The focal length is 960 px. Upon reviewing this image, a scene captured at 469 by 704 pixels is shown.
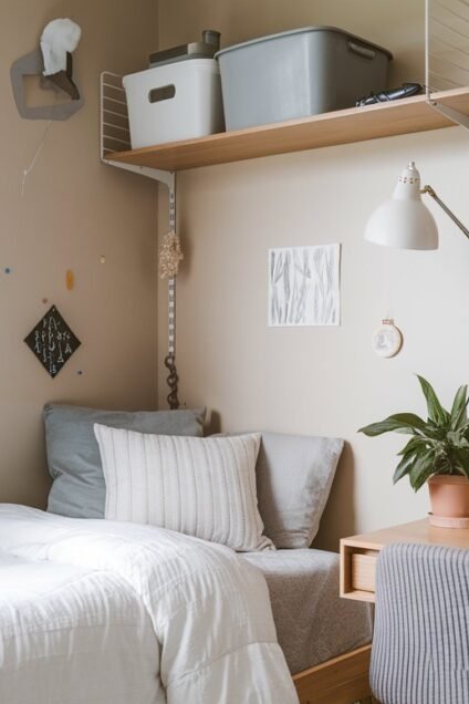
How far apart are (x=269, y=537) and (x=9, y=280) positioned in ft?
3.68

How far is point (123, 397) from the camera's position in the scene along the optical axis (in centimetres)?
337

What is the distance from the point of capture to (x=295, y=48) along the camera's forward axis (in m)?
2.77

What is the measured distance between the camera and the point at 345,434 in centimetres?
300

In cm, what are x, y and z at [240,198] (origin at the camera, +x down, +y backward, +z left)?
(-52, -328, -2)

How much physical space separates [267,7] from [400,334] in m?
1.21

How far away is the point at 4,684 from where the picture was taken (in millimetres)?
1740

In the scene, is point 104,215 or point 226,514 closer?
point 226,514

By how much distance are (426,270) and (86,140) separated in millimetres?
1236

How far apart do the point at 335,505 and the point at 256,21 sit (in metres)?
1.62

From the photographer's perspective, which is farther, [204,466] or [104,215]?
[104,215]

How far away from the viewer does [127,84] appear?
3.24 metres

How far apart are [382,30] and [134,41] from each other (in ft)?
3.10

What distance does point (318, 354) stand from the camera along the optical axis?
10.1ft

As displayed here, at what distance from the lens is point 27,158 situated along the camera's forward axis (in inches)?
121

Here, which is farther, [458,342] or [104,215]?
[104,215]

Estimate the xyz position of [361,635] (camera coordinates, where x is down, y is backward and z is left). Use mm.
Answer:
(793, -2672, -354)

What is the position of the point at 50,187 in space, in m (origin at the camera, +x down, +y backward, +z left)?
(-0.53, -3.14, 0.60)

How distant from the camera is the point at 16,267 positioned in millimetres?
3014

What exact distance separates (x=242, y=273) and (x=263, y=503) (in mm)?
810

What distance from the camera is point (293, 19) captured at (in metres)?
3.17
